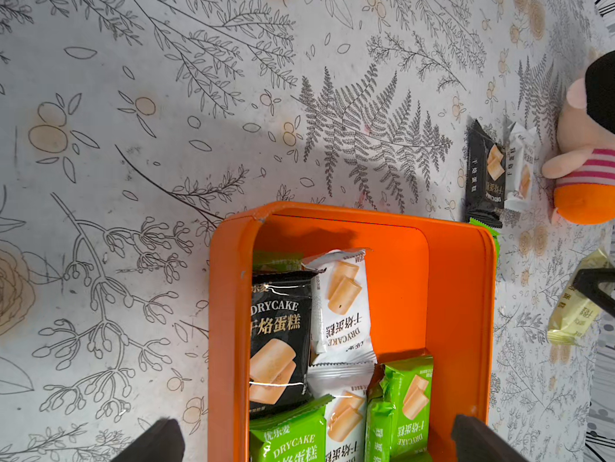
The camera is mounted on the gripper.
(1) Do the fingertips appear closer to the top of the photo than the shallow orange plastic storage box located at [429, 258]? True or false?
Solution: False.
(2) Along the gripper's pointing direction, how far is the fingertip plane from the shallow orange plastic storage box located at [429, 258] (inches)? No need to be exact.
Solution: About 7 inches, forward only.
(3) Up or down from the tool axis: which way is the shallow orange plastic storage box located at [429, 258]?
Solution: The gripper should go down.
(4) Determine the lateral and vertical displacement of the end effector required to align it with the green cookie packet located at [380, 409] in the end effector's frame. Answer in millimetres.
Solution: You'd move 45 millimetres right and 75 millimetres down.
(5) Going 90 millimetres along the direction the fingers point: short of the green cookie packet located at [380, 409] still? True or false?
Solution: False.
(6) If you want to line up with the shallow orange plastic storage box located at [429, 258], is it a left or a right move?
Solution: Should be right.
